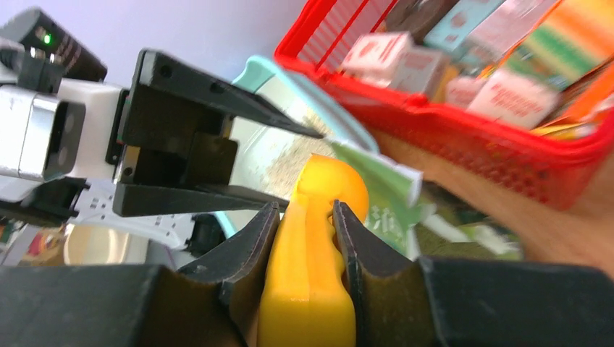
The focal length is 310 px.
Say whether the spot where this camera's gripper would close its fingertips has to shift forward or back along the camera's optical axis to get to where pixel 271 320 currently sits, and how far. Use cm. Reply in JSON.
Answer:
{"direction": "back", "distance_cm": 7.6}

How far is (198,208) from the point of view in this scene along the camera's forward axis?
214mm

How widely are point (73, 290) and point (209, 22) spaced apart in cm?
75.0

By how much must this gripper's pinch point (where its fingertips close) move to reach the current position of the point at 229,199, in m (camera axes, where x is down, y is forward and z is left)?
(0.002, 0.070, 0.046)

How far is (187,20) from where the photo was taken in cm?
65.9

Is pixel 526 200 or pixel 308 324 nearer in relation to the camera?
pixel 308 324

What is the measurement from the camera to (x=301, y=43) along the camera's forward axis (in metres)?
0.526

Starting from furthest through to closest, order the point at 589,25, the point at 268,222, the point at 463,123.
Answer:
the point at 589,25, the point at 463,123, the point at 268,222

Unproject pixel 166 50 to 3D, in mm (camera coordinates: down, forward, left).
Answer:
(-267, 681, 304)

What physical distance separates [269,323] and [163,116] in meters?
0.171

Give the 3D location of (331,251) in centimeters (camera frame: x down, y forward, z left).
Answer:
(2.5, 9.9, -0.9)

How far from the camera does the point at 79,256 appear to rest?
0.856 metres

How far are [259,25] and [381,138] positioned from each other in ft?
1.273

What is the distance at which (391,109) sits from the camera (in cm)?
40.6

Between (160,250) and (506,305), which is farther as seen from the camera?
(160,250)

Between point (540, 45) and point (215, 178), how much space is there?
373 mm

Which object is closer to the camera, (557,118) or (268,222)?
(268,222)

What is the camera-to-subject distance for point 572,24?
30.9 cm

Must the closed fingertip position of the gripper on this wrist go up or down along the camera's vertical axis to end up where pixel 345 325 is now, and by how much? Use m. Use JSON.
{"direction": "down", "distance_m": 0.018}

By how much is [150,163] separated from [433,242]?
0.752ft

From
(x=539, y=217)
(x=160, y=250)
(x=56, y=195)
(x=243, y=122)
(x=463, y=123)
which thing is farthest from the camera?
(x=160, y=250)

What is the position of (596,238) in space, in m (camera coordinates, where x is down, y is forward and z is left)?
(0.079, 0.364, -0.345)

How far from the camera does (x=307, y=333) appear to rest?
7.2cm

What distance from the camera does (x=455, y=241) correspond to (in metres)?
0.254

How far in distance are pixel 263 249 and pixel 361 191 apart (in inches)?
3.95

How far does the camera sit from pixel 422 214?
0.853 ft

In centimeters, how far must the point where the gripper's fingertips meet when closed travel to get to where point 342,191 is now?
3.6
